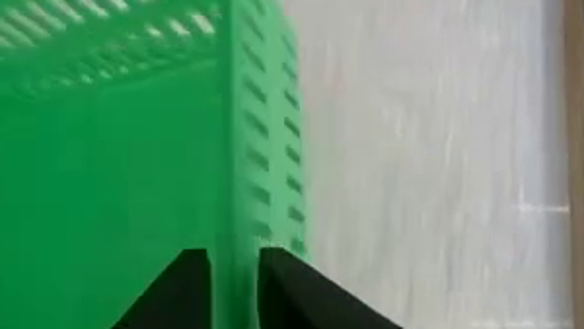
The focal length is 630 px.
The estimated depth of the point at (238, 2) from the camera is 12 cm.
Looking at the point at (228, 18) and the point at (376, 152), what sits nearer the lens is the point at (228, 18).
The direct distance between the point at (403, 172) and the point at (435, 57) works out to 5 cm.
From the viewpoint of this photo, the point at (435, 57) is 27 cm away.
